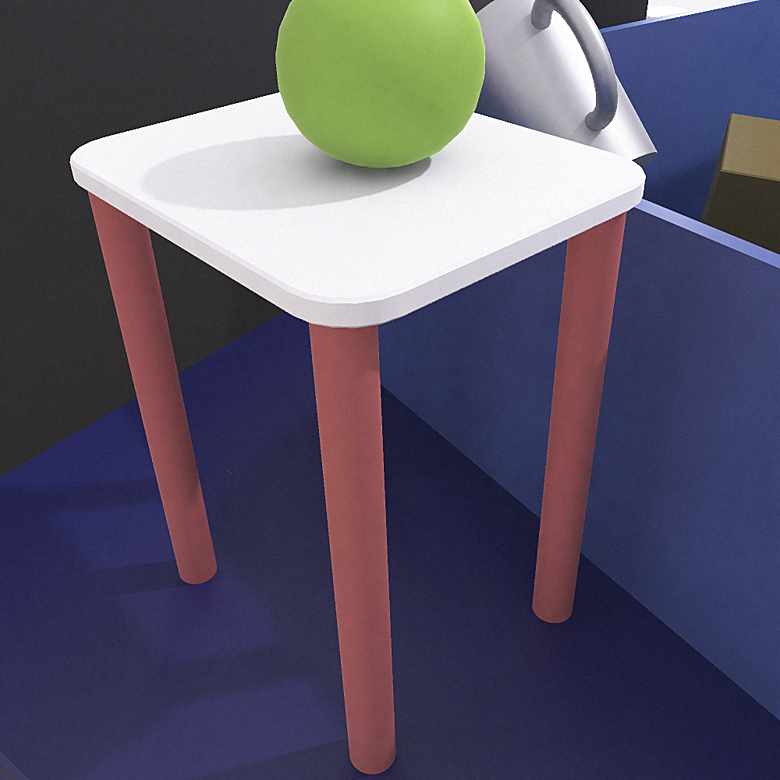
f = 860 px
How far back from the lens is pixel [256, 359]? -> About 54.1cm.
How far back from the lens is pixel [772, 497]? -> About 29.0cm.
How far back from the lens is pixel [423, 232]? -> About 22.5cm.
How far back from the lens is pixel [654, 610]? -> About 36.5cm.
